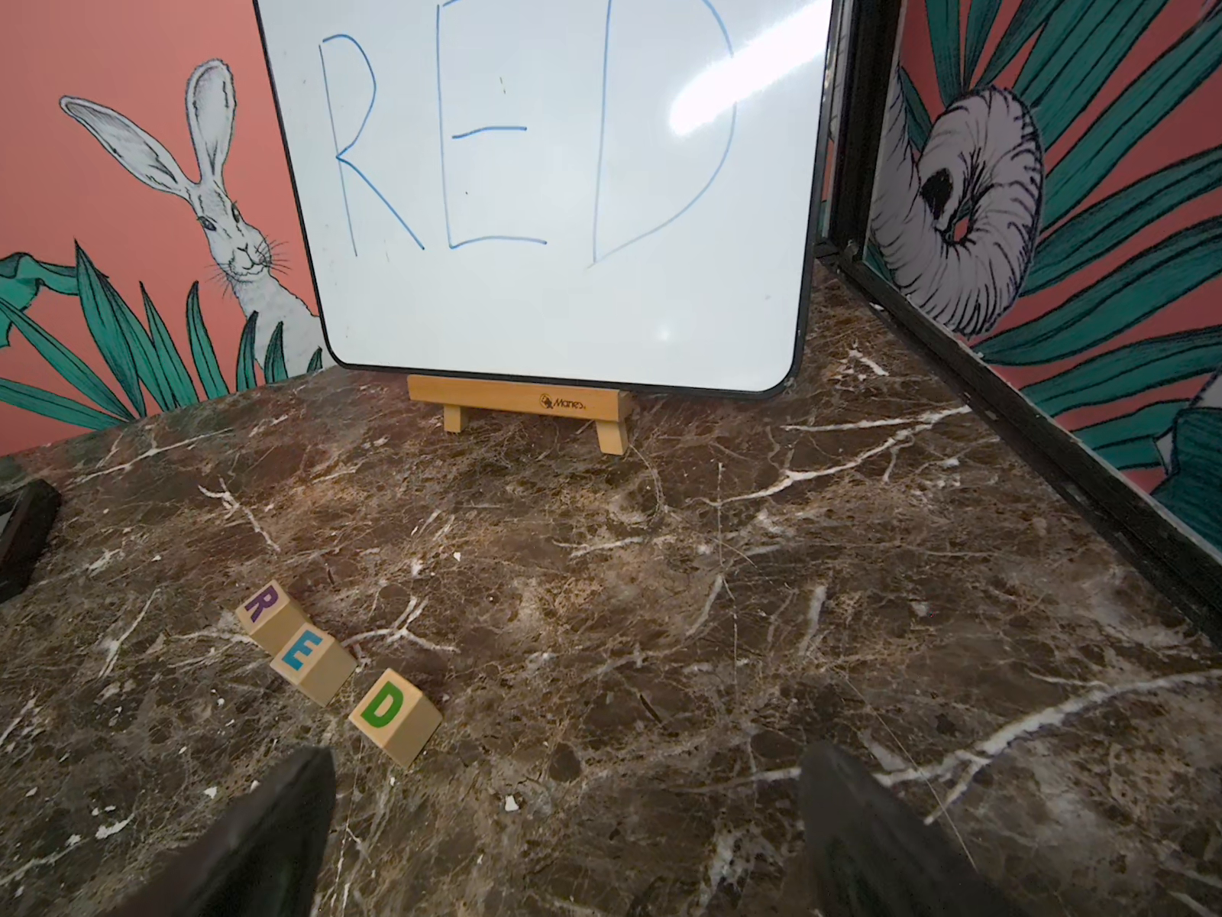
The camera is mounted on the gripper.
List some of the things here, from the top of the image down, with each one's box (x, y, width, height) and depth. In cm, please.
1. small whiteboard: [255, 0, 574, 394], 32.7 cm
2. wooden easel stand: [407, 374, 225, 81], 35.5 cm
3. wooden letter block: [235, 580, 73, 76], 33.0 cm
4. wooden letter block: [270, 624, 86, 81], 30.0 cm
5. wooden letter block: [350, 669, 93, 98], 27.6 cm

